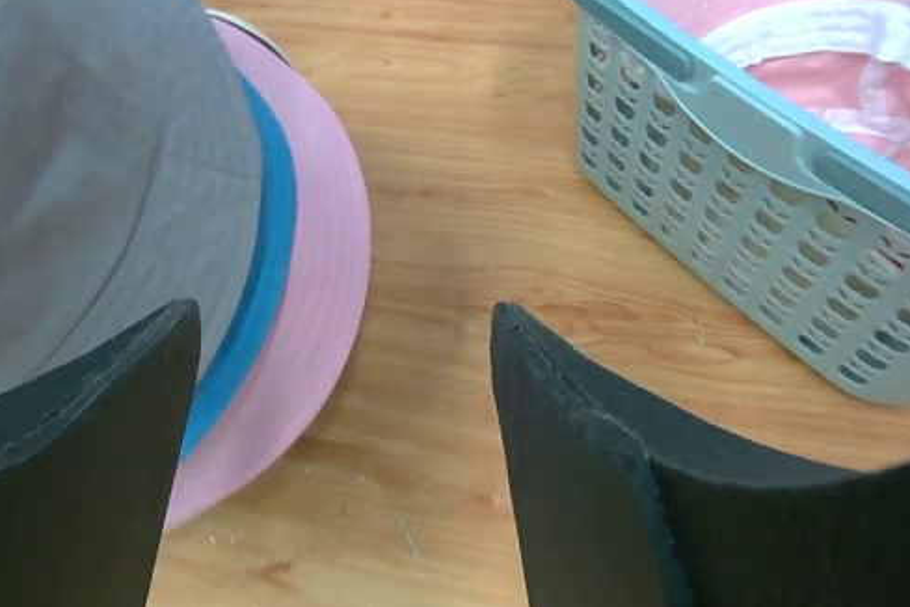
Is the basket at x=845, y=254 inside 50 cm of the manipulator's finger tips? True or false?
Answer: true
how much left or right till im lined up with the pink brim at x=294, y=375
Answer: 2.7 cm left
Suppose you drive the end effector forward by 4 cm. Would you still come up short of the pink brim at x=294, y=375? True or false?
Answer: true
